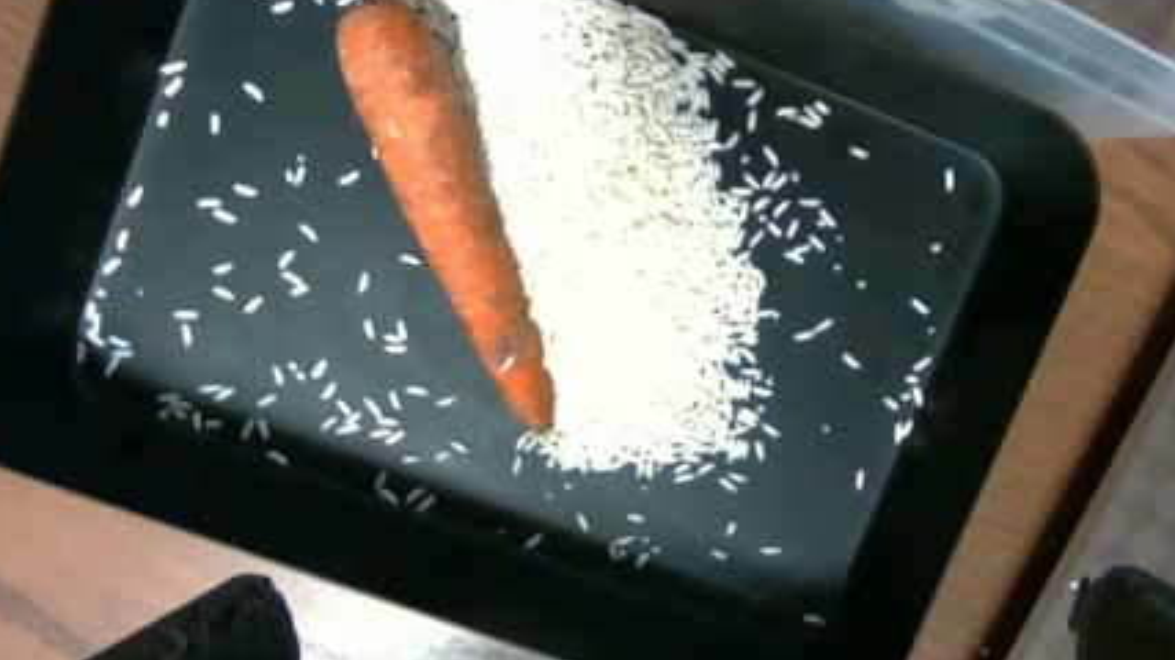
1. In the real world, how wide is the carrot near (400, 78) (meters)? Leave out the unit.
0.024
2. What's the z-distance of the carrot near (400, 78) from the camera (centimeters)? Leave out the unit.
23.7
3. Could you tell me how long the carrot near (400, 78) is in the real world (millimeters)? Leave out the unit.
129
